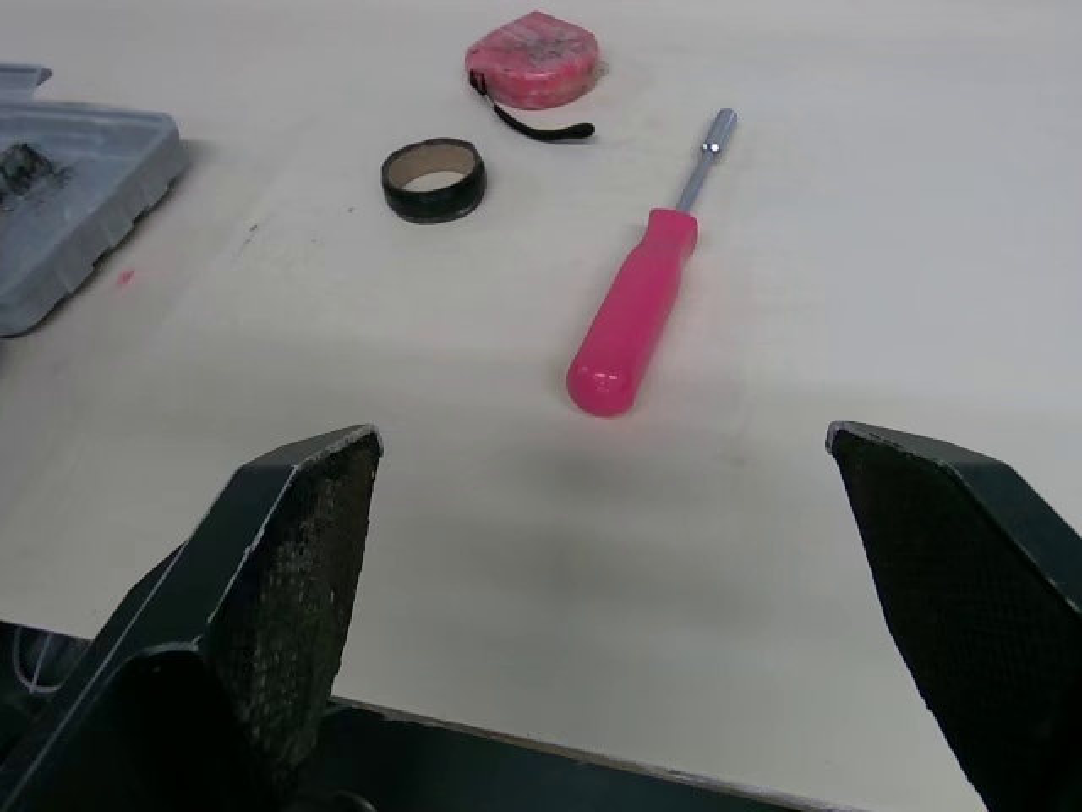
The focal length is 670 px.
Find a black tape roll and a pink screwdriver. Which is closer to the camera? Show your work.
Black tape roll: pixel (445, 203), depth ≈ 26.7 cm
Pink screwdriver: pixel (611, 362), depth ≈ 20.0 cm
Depths: 20.0 < 26.7
Closer: pink screwdriver
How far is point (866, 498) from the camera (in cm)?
9.2
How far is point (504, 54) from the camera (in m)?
0.322
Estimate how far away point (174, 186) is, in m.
0.292
